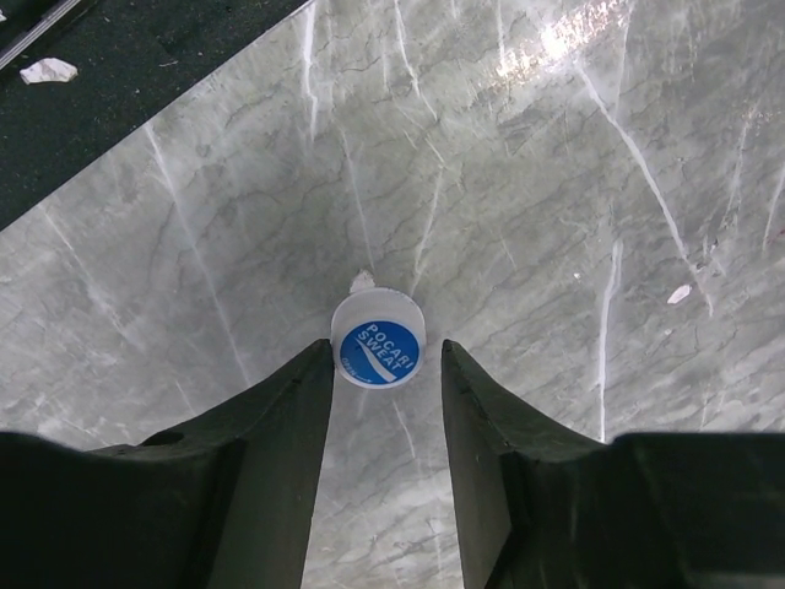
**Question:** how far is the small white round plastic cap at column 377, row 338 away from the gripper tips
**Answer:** 1.2 centimeters

